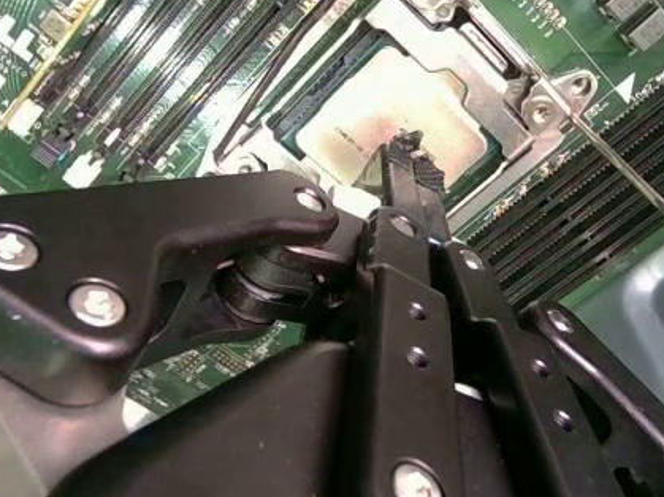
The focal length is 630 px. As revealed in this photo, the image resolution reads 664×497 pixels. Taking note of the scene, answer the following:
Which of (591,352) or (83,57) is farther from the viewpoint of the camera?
(83,57)

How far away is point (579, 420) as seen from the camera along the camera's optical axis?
89 millimetres

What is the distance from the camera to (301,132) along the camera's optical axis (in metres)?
0.17

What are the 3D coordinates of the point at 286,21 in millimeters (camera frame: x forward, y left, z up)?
(161, 12, 59)

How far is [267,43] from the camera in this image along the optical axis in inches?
6.45

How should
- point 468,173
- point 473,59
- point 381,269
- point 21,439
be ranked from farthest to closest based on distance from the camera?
point 468,173 > point 473,59 > point 381,269 > point 21,439

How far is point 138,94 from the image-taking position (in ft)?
0.56

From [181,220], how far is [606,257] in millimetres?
151

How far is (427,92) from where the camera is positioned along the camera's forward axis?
0.16m

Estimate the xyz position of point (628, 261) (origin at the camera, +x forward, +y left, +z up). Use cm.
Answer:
(20.0, -9.6, -0.4)

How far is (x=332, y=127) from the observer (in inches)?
6.70

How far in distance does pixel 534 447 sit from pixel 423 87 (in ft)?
0.35

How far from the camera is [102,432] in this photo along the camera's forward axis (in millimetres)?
70

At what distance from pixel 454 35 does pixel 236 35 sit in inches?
2.22

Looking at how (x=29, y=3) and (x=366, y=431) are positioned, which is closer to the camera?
(x=366, y=431)

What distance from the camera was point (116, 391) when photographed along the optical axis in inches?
2.93

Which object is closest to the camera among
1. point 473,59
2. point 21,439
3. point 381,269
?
point 21,439

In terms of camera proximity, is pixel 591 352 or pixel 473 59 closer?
pixel 591 352

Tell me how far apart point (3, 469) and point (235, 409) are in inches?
0.94

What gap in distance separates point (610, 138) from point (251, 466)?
150 millimetres

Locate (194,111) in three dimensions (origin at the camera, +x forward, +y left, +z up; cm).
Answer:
(17.5, 3.8, 3.8)

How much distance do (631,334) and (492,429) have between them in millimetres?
120

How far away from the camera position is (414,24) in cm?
15.4
